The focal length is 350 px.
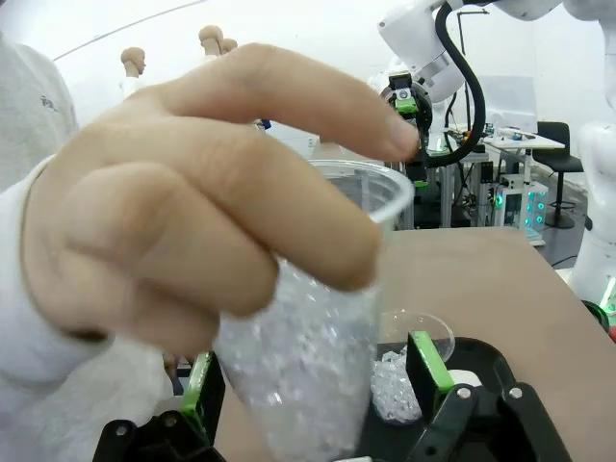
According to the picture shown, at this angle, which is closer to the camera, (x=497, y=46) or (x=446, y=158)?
(x=446, y=158)

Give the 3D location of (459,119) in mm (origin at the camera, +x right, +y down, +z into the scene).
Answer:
(1290, -1167, 2790)

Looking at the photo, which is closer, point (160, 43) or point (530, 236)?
point (530, 236)

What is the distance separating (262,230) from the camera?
0.273ft

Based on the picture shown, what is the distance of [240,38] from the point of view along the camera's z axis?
3236 mm

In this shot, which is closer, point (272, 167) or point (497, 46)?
point (272, 167)

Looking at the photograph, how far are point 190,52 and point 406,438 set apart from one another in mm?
4089

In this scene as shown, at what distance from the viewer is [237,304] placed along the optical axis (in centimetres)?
8.4

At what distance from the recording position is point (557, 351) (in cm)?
39.0

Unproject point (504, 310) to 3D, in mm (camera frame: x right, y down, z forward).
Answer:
(300, 96, 490)

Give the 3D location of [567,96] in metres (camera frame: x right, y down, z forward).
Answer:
(2.822, -1.719, 2.897)

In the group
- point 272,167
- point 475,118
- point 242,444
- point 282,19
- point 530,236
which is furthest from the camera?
point 282,19

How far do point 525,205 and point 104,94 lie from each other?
4580 mm

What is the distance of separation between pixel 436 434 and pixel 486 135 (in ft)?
8.722

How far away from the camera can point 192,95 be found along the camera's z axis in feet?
0.305

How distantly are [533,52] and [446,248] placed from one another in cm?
433.9

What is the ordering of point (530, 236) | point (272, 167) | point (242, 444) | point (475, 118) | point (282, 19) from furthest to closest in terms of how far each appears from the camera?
1. point (282, 19)
2. point (530, 236)
3. point (475, 118)
4. point (242, 444)
5. point (272, 167)

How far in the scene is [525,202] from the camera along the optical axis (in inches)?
90.12

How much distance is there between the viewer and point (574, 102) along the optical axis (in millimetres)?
2797

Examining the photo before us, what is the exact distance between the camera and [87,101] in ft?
11.198

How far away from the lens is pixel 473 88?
466 mm

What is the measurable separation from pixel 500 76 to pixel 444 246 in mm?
1837

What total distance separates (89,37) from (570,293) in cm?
492.5
